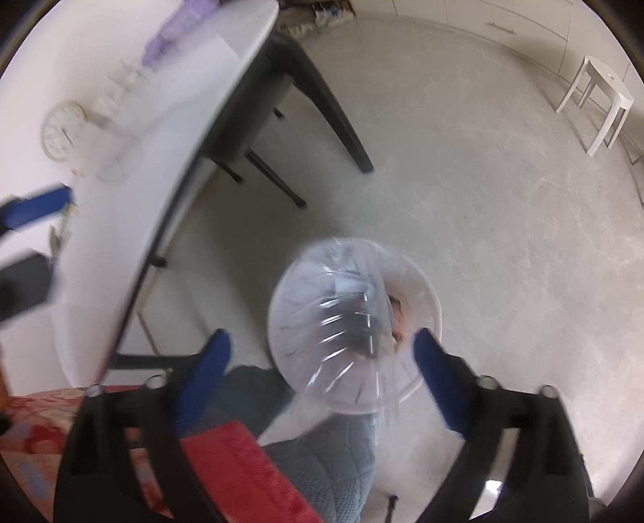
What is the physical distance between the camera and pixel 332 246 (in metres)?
0.368

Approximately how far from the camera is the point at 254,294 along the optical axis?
3.346 feet

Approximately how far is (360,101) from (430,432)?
144.7 cm

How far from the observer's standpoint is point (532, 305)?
618 millimetres

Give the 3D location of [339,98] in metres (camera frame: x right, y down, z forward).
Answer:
(0.095, -0.855, 1.069)

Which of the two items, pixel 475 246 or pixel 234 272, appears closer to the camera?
pixel 475 246

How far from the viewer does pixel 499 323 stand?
0.661 meters

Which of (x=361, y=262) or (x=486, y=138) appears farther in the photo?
(x=486, y=138)

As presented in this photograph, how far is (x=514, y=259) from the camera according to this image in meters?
0.674

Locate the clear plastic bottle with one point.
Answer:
(346, 342)

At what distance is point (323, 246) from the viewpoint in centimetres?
36.5

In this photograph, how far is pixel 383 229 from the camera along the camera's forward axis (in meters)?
0.874

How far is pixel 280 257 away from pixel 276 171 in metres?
0.421

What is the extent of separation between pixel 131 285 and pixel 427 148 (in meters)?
1.036

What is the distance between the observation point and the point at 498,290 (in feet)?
2.241

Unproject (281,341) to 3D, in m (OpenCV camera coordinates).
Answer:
(-0.061, 0.119, 0.376)

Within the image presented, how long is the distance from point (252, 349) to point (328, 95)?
3.156ft

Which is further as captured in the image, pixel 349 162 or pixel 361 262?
pixel 349 162
